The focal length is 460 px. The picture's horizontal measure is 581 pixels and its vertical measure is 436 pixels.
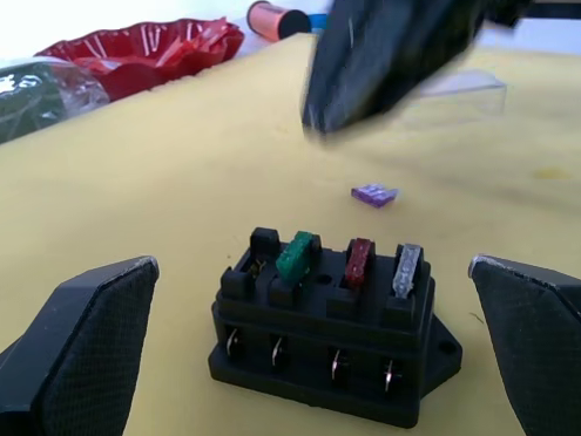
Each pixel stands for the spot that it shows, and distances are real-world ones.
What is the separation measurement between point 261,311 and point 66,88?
14.39 inches

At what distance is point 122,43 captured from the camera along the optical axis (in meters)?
0.60

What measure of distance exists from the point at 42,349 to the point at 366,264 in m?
0.10

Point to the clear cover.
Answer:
[461,84]

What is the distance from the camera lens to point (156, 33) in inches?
24.00

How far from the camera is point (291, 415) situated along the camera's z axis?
0.460 feet

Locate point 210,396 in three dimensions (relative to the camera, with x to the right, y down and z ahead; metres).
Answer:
(-0.026, 0.058, 0.148)

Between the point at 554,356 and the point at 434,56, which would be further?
the point at 434,56

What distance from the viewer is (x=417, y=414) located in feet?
0.43

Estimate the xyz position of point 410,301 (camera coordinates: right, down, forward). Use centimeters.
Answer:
(3.3, 2.3, 12.9)

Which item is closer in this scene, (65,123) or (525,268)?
(525,268)

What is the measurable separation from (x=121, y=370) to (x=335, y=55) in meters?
0.08

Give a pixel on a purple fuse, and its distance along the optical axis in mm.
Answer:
(375,196), 240 mm

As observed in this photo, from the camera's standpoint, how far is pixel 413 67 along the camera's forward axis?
4.05 inches

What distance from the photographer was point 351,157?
0.29m

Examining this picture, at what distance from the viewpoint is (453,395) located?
14.2 cm

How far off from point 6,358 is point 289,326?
0.09m

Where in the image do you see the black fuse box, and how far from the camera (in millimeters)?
(324,331), 136 millimeters

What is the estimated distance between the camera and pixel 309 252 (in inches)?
6.05

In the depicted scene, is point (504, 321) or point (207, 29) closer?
point (504, 321)
